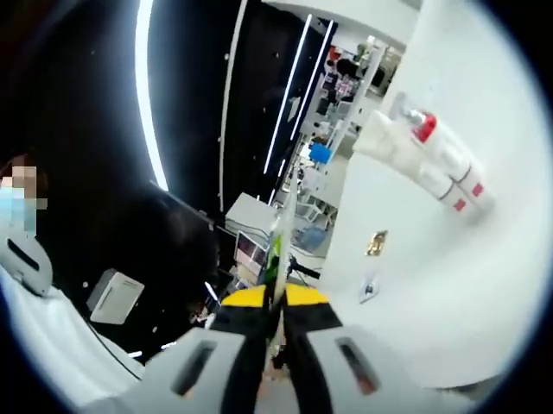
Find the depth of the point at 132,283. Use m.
1.901 metres
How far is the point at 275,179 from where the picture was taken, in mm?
5967 millimetres
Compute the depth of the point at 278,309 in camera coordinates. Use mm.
95 millimetres
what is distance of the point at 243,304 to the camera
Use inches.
3.3 inches
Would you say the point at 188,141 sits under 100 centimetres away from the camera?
No
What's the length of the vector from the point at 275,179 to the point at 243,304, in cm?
595.3 centimetres
